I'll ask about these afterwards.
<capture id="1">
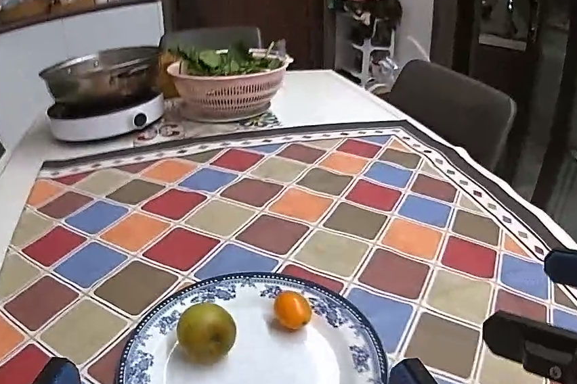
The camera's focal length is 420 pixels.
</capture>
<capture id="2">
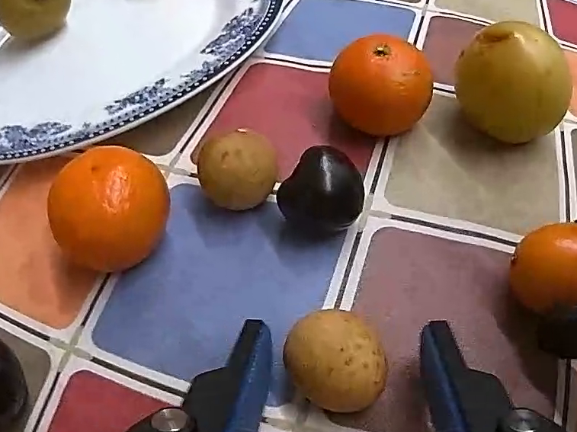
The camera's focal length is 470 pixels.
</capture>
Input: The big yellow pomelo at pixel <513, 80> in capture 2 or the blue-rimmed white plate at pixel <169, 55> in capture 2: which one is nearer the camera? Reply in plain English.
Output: For the big yellow pomelo at pixel <513, 80> in capture 2 versus the blue-rimmed white plate at pixel <169, 55> in capture 2, closer to the camera is the big yellow pomelo.
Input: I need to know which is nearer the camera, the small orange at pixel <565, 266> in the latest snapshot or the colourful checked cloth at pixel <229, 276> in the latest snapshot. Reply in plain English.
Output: Measured from the camera, the closer of the small orange at pixel <565, 266> in the latest snapshot and the colourful checked cloth at pixel <229, 276> in the latest snapshot is the small orange.
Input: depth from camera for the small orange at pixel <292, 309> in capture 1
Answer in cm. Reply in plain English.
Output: Along the camera's viewing axis, the small orange at pixel <292, 309> in capture 1 is 35.5 centimeters out.
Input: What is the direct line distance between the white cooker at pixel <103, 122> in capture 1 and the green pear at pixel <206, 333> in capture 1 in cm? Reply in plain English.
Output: Measured point to point, the white cooker at pixel <103, 122> in capture 1 and the green pear at pixel <206, 333> in capture 1 are 55.3 centimeters apart.
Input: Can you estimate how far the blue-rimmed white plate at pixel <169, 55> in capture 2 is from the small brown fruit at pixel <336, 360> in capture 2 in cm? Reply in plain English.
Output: Measured point to point, the small brown fruit at pixel <336, 360> in capture 2 and the blue-rimmed white plate at pixel <169, 55> in capture 2 are 17.3 centimeters apart.
